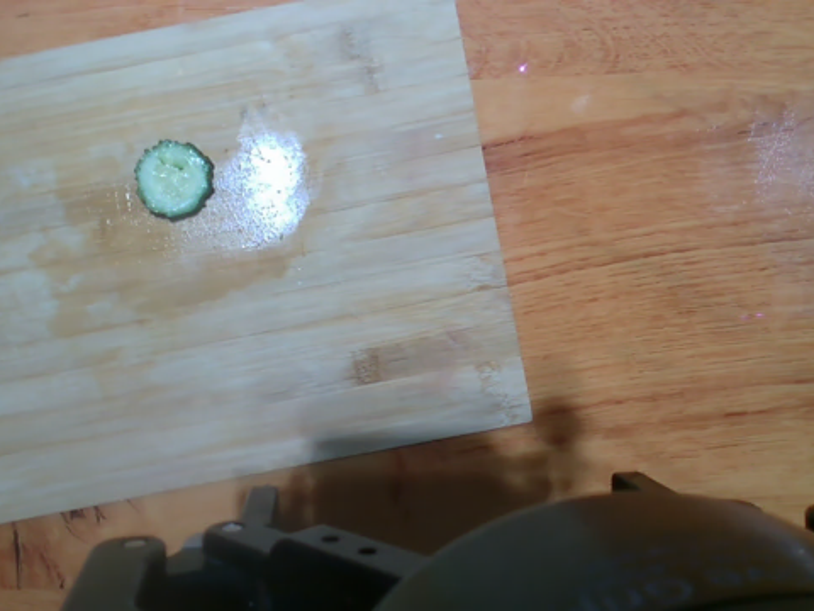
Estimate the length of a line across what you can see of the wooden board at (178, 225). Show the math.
True size ≈ 24.2 cm
Edge pixels: (142, 34), (227, 478)
Size in pixels = √((227 − 142)² + (478 − 34)²) = 452 px
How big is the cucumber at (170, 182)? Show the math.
True size ≈ 4.0 cm
Edge pixels: (146, 207), (201, 152)
Size in pixels = √((201 − 146)² + (207 − 152)²) = 78 px
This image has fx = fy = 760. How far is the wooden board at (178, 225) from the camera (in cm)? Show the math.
Depth = focal length × true size ÷ size in pixels = 760 × 24.2 ÷ 452 = 40.7 cm
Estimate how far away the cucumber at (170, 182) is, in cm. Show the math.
Depth = focal length × true size ÷ size in pixels = 760 × 4.0 ÷ 78 = 39.0 cm
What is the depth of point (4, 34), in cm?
42.3
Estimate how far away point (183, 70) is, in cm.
40.7
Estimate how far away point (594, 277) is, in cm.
42.3
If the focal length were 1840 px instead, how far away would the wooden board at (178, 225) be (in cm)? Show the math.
Depth = focal length × true size ÷ size in pixels = 1840 × 24.2 ÷ 452 = 98.5 cm
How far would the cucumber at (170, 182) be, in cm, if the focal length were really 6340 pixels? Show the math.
Depth = focal length × true size ÷ size in pixels = 6340 × 4.0 ÷ 78 = 325.1 cm
